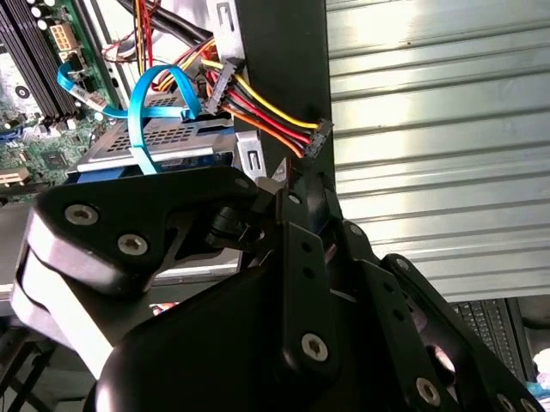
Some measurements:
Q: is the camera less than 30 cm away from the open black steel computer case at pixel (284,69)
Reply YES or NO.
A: YES
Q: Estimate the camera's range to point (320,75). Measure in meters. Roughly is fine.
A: Approximately 0.15 m
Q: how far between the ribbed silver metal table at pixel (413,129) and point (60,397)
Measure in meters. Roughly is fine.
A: Approximately 3.08 m
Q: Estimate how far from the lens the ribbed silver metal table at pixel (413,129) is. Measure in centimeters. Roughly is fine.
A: Approximately 36 cm
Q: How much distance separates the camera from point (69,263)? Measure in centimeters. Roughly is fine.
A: Approximately 7 cm
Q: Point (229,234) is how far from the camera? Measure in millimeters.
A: Approximately 111 mm
